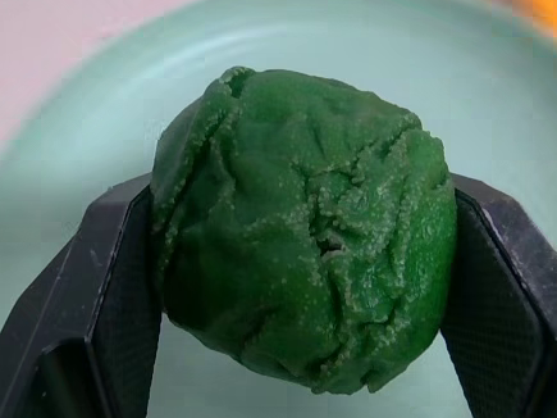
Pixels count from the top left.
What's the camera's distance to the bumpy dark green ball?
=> ~70 mm.
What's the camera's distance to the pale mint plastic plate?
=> ~161 mm.
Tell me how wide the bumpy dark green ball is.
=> ~48 mm.
